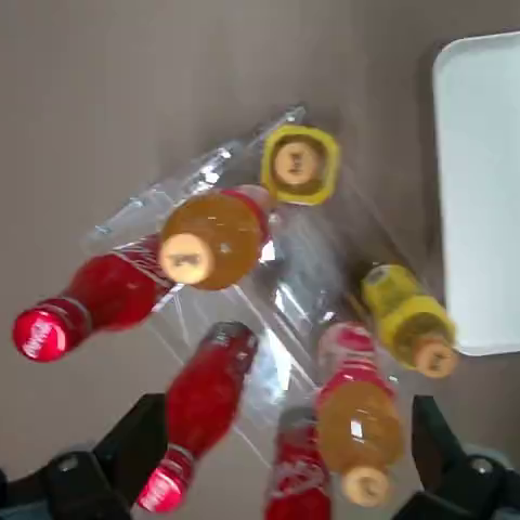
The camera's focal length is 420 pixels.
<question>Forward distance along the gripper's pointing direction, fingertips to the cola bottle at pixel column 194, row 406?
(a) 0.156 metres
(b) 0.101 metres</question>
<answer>(b)</answer>
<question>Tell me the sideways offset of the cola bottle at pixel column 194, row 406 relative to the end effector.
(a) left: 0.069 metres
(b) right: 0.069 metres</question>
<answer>(a)</answer>
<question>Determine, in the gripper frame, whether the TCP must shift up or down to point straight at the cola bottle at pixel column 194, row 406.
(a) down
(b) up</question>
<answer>(a)</answer>
